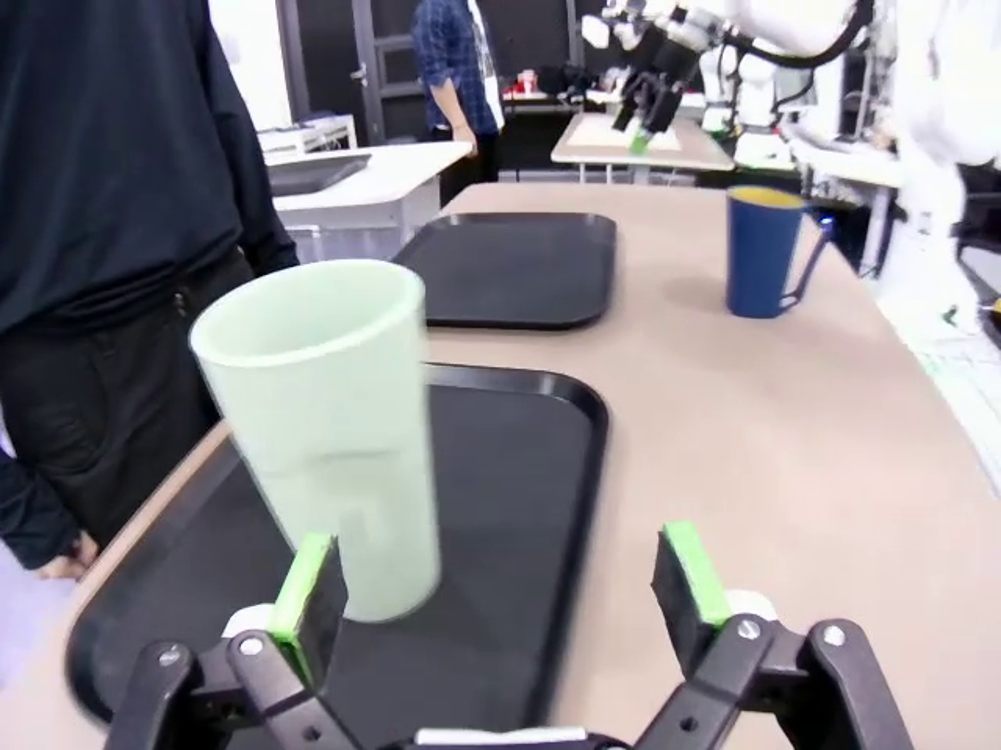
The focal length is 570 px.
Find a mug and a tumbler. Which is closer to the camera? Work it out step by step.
Mug: at (768, 252), depth ≈ 47.0 cm
Tumbler: at (327, 453), depth ≈ 19.2 cm
Compare the depths: 19.2 < 47.0
Closer: tumbler
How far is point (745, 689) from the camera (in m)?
0.077
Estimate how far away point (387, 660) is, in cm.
24.4
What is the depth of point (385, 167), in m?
1.239
